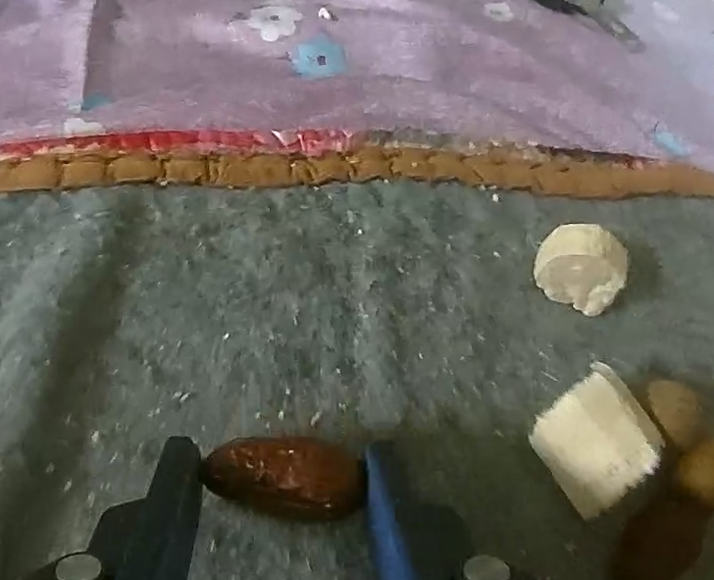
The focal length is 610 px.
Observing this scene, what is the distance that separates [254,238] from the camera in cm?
16.5

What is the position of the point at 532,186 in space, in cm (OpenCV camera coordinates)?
(6.0, -3.5, 19.7)

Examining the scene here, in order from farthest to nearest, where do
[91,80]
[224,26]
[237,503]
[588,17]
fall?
[588,17], [224,26], [91,80], [237,503]

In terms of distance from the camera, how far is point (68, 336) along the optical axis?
0.445ft

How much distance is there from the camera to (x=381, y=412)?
14.5cm

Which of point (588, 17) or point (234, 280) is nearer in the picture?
point (234, 280)

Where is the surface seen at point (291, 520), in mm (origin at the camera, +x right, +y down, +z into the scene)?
(-13, 50, 124)

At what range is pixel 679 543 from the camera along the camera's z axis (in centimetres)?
12.5

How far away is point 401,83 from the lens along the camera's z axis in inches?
8.69

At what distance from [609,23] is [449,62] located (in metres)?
0.17

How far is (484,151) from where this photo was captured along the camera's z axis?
0.20 metres

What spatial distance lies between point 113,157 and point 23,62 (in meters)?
0.09

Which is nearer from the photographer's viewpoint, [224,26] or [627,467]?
[627,467]

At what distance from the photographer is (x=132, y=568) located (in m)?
0.07

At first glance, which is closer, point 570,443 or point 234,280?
point 570,443

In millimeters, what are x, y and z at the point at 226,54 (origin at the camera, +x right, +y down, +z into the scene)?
(-50, -94, 223)

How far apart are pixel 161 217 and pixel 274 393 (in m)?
0.06

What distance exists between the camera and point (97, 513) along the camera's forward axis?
116 mm

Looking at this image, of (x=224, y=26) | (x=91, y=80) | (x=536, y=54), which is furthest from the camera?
(x=536, y=54)

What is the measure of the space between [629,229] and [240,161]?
0.445 ft

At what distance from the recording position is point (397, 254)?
172 mm

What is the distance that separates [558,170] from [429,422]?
0.361 feet

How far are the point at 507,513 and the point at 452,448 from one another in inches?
0.83
